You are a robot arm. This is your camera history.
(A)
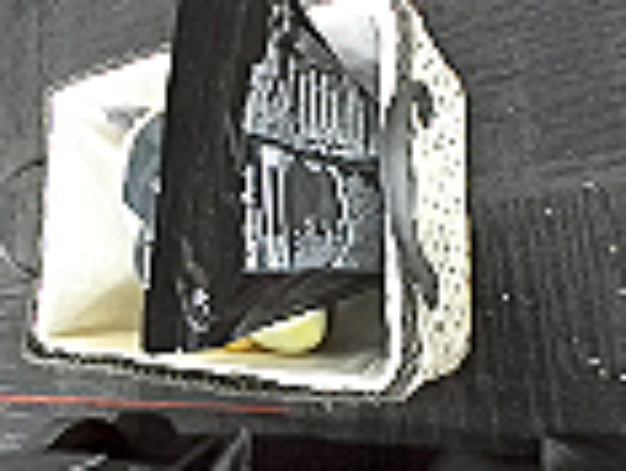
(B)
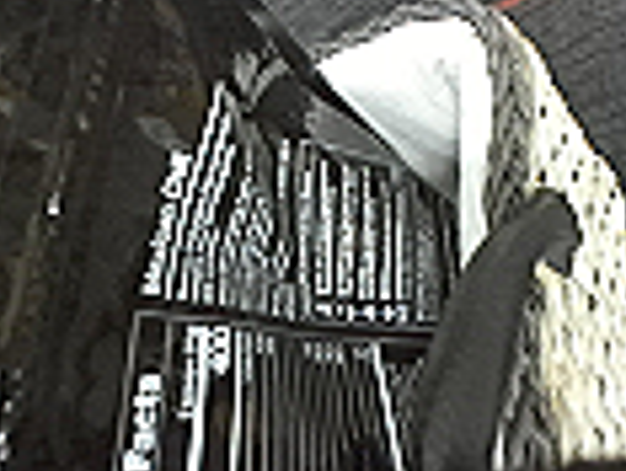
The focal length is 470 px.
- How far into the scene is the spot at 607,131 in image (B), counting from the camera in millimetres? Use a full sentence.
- The depth of the spot at 607,131 in image (B) is 374 mm.
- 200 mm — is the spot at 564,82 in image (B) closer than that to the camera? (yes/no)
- no
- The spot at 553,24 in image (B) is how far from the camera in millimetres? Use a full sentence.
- In camera coordinates, the spot at 553,24 in image (B) has a depth of 398 mm.
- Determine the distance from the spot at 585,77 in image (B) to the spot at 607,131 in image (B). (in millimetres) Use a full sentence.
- The spot at 585,77 in image (B) and the spot at 607,131 in image (B) are 48 mm apart.
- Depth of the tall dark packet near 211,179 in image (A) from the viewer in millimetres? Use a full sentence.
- Looking through the camera, the tall dark packet near 211,179 in image (A) is about 264 mm away.
